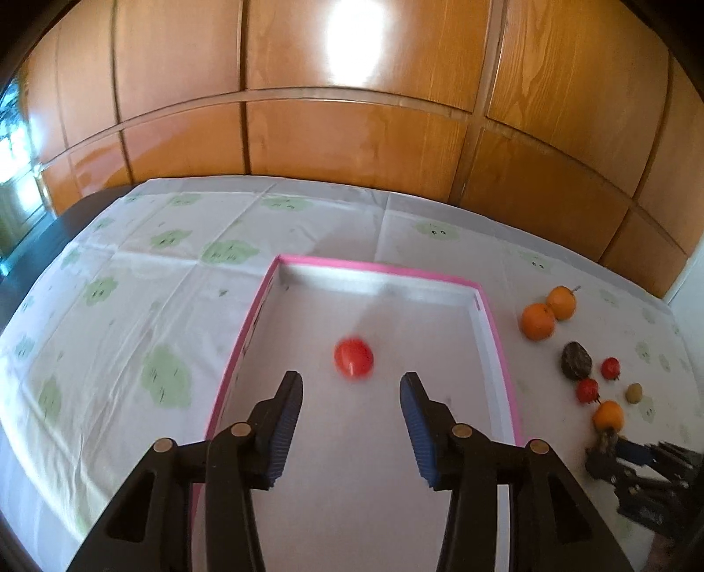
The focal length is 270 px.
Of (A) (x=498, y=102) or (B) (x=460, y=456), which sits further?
(A) (x=498, y=102)

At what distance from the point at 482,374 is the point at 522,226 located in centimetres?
36.4

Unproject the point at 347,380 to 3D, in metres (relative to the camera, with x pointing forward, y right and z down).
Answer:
(0.186, -0.002, 0.052)

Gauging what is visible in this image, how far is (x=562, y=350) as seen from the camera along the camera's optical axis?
0.746ft

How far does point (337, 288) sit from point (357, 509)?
0.178 metres

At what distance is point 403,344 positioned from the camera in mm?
211

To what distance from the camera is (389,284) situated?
23.7 cm

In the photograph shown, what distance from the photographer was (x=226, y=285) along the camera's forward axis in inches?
9.49

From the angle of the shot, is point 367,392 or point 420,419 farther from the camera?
point 367,392

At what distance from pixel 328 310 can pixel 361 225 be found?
0.147 m

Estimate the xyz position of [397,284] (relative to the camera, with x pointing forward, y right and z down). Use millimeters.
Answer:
(236, 42, -20)

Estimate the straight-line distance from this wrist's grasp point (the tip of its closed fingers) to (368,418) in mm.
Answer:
56

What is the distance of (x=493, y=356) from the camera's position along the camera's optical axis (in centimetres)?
18.5

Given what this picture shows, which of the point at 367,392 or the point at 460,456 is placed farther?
the point at 367,392

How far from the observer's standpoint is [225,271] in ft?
0.830

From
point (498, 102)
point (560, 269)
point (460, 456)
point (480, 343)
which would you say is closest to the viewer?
point (460, 456)

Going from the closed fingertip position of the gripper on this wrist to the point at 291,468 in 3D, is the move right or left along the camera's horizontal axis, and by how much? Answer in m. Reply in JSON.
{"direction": "left", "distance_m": 0.036}

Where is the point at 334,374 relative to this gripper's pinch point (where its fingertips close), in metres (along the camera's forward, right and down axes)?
(0.058, -0.011, 0.014)

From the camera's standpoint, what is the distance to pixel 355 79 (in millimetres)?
298

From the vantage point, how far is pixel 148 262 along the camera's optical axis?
258mm

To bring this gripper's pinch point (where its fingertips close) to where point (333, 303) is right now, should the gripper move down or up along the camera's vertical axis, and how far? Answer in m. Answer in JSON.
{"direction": "up", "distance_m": 0.037}

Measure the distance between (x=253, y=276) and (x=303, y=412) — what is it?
0.473 feet

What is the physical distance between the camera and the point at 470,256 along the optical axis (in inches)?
12.22

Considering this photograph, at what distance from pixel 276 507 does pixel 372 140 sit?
461mm

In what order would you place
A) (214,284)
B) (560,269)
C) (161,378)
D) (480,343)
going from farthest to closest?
(560,269)
(214,284)
(480,343)
(161,378)

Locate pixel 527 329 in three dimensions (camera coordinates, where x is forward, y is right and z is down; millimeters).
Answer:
(228, 177, 23)

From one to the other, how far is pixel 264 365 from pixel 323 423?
6.0 cm
